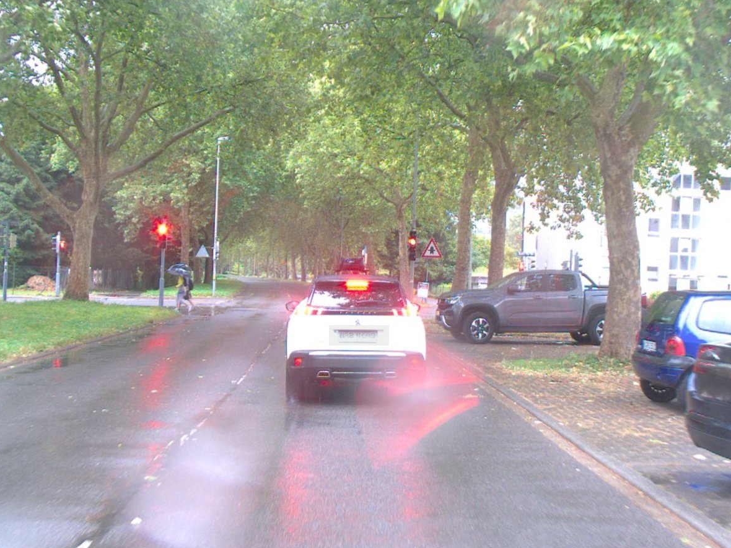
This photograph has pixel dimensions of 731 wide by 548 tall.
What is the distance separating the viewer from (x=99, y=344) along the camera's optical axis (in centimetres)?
2151

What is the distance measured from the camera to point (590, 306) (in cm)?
2510

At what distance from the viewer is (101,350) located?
19.5 meters

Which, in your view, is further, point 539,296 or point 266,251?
point 539,296

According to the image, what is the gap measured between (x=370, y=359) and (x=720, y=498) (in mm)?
5763

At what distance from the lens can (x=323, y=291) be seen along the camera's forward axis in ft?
39.4

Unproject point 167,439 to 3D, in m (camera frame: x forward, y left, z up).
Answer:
(9.48, 1.87, -1.49)

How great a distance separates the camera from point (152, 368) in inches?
649

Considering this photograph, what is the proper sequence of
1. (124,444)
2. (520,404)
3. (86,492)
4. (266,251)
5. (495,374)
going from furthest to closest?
(495,374) → (520,404) → (266,251) → (124,444) → (86,492)

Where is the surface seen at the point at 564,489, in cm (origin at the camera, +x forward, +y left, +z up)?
(745, -148, -153)

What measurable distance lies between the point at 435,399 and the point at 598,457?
11.3 feet

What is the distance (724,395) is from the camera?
6.95 m

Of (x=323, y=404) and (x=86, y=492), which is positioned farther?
(x=323, y=404)

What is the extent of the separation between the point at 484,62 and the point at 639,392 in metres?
6.78

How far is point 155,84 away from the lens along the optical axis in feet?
117

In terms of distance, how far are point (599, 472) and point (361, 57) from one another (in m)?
14.5

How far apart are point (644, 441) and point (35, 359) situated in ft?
38.4

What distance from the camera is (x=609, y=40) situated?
35.0 ft

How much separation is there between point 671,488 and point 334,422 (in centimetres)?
509

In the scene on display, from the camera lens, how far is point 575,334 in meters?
26.8

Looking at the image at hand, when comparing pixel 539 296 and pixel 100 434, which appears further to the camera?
pixel 539 296

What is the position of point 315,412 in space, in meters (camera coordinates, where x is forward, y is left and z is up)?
(11.89, 0.60, -1.56)

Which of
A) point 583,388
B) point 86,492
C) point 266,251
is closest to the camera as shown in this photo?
point 86,492
